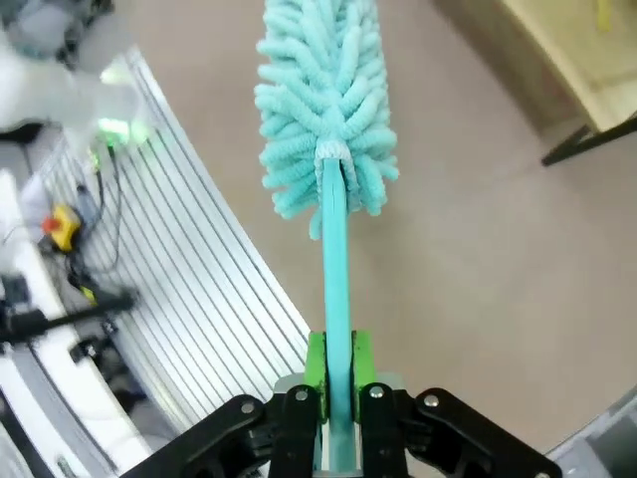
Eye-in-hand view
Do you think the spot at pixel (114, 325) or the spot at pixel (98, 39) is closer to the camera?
spot at pixel (114, 325)

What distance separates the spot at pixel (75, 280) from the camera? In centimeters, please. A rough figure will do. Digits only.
74

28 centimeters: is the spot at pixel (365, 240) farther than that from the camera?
Yes

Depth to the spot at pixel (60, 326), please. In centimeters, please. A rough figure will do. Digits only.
42

